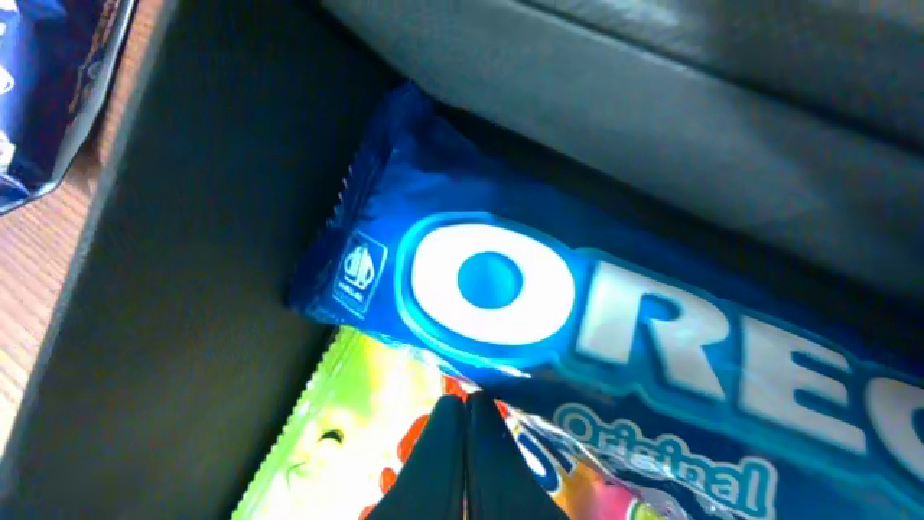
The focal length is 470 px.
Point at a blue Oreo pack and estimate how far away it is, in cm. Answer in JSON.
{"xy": [739, 413], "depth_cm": 8.1}
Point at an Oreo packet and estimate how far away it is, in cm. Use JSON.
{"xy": [62, 35], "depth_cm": 14.3}
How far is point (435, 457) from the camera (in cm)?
6.7
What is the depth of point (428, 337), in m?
0.093
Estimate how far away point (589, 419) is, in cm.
8.5
